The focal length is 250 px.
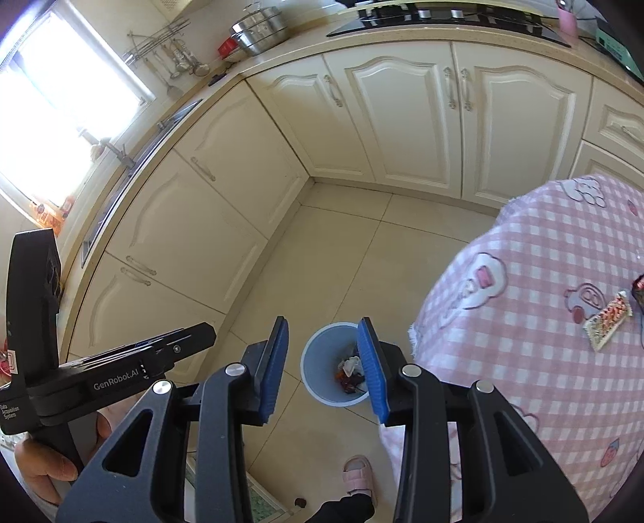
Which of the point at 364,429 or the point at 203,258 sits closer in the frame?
the point at 364,429

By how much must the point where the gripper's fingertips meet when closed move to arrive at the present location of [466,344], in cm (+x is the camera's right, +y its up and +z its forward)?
(12.2, -3.4, 4.7)

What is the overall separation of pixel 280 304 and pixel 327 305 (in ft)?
0.779

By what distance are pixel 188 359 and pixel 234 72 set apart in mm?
1362

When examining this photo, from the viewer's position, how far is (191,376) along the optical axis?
1.008 metres

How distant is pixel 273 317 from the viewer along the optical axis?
3.663 feet

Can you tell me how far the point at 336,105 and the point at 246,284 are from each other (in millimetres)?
909

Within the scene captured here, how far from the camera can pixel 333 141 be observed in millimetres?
986

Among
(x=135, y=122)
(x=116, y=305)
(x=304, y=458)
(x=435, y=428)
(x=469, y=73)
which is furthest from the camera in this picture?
(x=135, y=122)

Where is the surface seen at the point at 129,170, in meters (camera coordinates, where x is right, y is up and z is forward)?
(-0.954, 0.449, 0.894)

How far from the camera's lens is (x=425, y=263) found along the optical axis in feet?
3.070

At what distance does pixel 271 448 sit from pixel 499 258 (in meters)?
1.076

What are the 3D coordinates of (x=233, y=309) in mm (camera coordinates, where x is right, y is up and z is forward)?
(-439, -241, 1163)

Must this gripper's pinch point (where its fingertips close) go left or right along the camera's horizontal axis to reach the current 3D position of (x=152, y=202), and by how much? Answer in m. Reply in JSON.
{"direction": "left", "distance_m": 0.580}

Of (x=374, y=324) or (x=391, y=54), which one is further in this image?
(x=374, y=324)

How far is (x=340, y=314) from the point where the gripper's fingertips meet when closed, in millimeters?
883

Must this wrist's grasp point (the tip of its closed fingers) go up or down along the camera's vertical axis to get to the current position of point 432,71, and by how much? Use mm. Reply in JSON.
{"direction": "up", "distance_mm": 562}

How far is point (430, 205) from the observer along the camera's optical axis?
40.91 inches

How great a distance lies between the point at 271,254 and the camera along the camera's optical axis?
4.214ft

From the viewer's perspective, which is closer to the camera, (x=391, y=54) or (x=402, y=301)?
(x=391, y=54)

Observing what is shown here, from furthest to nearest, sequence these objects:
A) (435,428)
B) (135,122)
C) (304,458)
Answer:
(135,122) → (304,458) → (435,428)

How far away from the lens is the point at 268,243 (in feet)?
4.040

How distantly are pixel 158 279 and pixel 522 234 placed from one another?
101.4cm

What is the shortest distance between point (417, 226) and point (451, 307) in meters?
0.872

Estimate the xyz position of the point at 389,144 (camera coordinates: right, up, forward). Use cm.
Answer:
(26.0, 44.9, 85.2)

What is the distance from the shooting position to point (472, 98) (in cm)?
48.9

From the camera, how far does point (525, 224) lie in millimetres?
192
